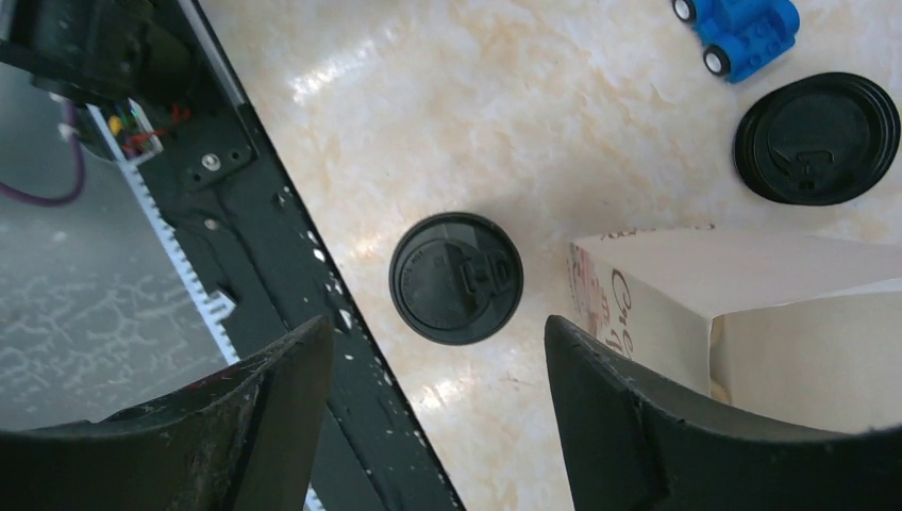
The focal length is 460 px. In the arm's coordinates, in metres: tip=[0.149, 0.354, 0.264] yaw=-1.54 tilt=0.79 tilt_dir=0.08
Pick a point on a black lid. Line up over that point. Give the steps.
Black lid: pixel (455, 261)
Where the gripper would land: (454, 273)
Offset right in the image: about 0.001 m
Offset up in the image: about 0.008 m
Image right, in the arm's axes = (cos(yaw), sin(yaw)) = (cos(-1.54), sin(-1.54)) = (0.031, -1.000)
Image up, in the arm's axes = (-sin(yaw), cos(yaw)) = (1.000, 0.031)
Move = offset right * image right + offset up * image up = 0.001 * (0.031, -1.000) + 0.008 * (1.000, 0.031) = (0.008, -0.001) m
New position = tip + move = (0.149, 0.354) + (0.008, -0.001) = (0.157, 0.353) m
Distance to move = sqrt(0.008^2 + (-0.001)^2) = 0.008 m
Lined up to begin with (within 0.02 m)? 0.008 < 0.02, so yes
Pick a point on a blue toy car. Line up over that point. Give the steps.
Blue toy car: pixel (747, 29)
Where the gripper would land: (454, 273)
Offset right in the image: about 0.216 m
Offset up in the image: about 0.177 m
Image right, in the arm's axes = (cos(yaw), sin(yaw)) = (cos(-1.54), sin(-1.54)) = (0.031, -1.000)
Image up, in the arm's axes = (-sin(yaw), cos(yaw)) = (1.000, 0.031)
Move = offset right * image right + offset up * image up = 0.216 * (0.031, -1.000) + 0.177 * (1.000, 0.031) = (0.184, -0.211) m
New position = tip + move = (0.149, 0.354) + (0.184, -0.211) = (0.333, 0.143) m
Distance to move = sqrt(0.184^2 + (-0.211)^2) = 0.280 m
Lined up to begin with (within 0.02 m)? 0.280 >= 0.02, so no
